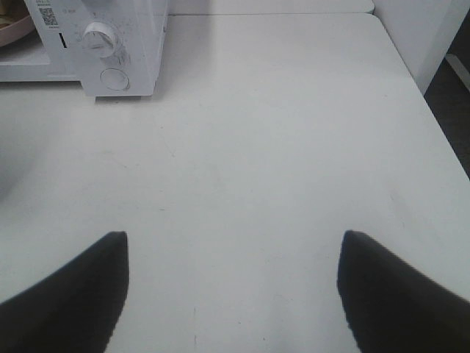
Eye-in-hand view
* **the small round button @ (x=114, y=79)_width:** 34 millimeters.
